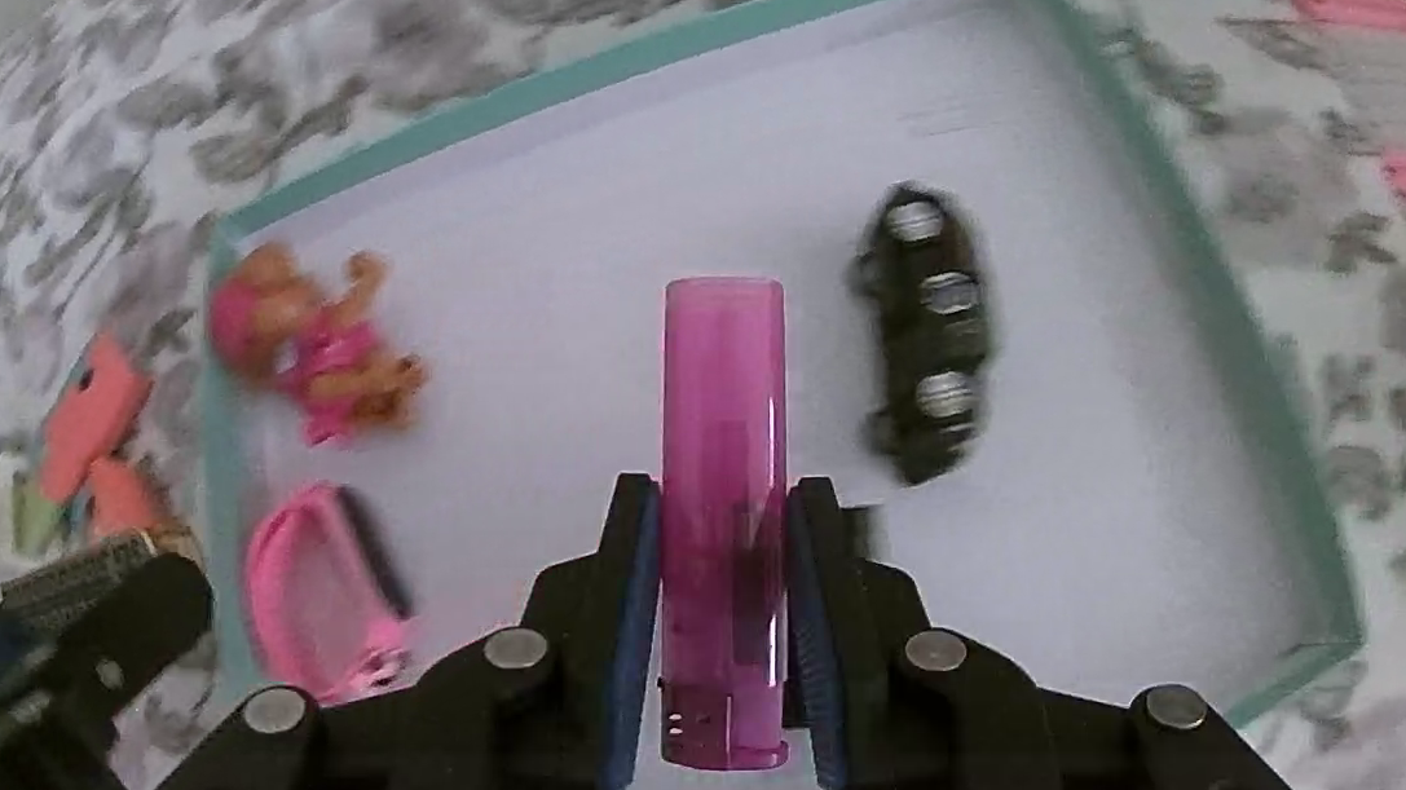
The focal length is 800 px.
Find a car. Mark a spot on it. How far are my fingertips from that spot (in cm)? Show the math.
Where the fingertips would meet: at (720, 509), depth ≈ 12.9 cm
Car: at (928, 334), depth ≈ 18.0 cm
Forward = object depth − fingertip depth = 18.0 − 12.9 = 5.1 cm
Right of the fingertips ≈ 4.8 cm
Down from the fingertips ≈ -2.6 cm
Total distance = √(forward² + right² + down²) = √(5.1² + 4.8² + (-2.6)²) = 7.5 cm
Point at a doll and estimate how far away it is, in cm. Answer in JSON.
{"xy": [320, 349], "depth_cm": 21.4}
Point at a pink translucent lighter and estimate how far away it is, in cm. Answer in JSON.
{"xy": [721, 491], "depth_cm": 11.8}
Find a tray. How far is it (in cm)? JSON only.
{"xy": [1150, 144], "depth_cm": 19.6}
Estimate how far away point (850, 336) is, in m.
0.215
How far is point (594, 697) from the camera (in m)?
0.073
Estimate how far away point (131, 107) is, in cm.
31.1
